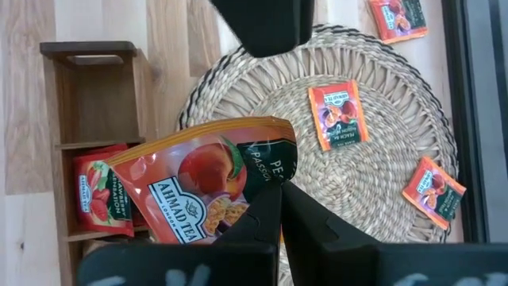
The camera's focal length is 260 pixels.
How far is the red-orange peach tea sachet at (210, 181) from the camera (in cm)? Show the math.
True size: about 7.1 cm
Endpoints: (137, 207), (296, 152)
Size in pixels = sqrt((296 - 137)^2 + (207 - 152)^2) = 168 px
Distance from the camera = focal length * true size / size in pixels = 260 * 7.1 / 168 = 11.0 cm
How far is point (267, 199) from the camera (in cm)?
8.6
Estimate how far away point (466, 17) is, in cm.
35.9
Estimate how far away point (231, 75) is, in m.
0.29
